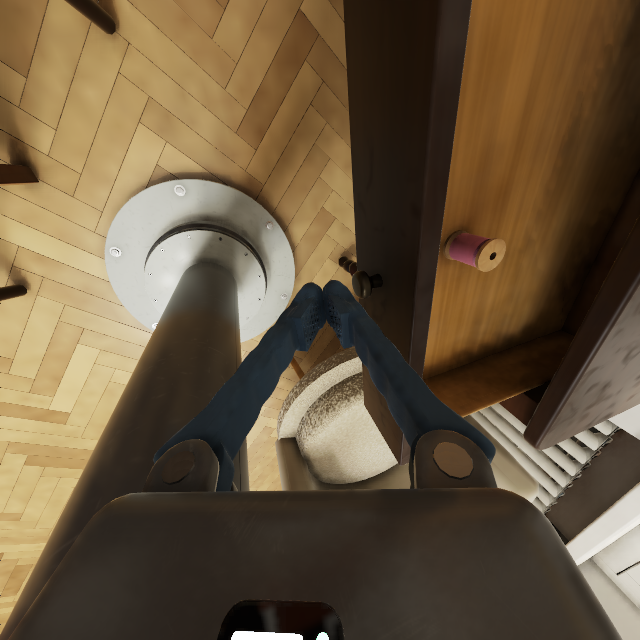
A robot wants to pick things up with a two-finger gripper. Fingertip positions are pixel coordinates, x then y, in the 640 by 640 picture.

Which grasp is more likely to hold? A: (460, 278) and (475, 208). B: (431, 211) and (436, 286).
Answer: A

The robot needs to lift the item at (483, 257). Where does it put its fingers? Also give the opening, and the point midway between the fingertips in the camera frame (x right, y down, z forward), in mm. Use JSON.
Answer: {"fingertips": [[451, 272], [477, 220]], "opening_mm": 49, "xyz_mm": [136, -69, 230]}

